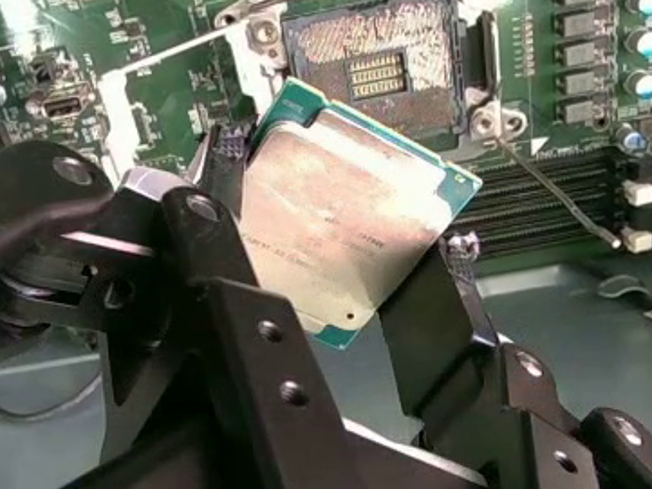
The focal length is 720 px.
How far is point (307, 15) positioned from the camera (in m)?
0.240

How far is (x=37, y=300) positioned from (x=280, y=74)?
15.9 centimetres

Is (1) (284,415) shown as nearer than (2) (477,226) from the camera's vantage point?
Yes

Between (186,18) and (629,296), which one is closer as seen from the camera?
(186,18)

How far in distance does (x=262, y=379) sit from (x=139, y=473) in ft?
0.057

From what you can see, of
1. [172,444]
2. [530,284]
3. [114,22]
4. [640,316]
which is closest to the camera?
[172,444]

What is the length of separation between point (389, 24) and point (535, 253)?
111 millimetres

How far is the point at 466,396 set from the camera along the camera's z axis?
0.406ft

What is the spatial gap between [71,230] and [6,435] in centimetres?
19.4

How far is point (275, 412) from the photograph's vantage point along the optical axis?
0.254 ft

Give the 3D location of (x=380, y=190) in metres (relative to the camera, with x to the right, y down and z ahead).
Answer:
(0.011, -0.011, 0.148)

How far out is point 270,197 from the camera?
0.479ft

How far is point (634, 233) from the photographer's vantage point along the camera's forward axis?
0.275 m

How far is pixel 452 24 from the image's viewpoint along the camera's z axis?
0.246 m

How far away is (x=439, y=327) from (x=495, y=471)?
41mm

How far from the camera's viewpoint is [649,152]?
27.5cm

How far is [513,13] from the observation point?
248 mm

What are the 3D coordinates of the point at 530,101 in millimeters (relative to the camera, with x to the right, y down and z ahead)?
(73, -51, 263)

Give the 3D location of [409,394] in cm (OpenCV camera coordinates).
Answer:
(1.6, 2.9, 13.9)

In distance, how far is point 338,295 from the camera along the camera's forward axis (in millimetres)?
155

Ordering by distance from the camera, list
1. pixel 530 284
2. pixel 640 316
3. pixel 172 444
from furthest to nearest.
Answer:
pixel 530 284
pixel 640 316
pixel 172 444

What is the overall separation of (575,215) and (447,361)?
17.4 centimetres

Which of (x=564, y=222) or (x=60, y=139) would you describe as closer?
(x=60, y=139)
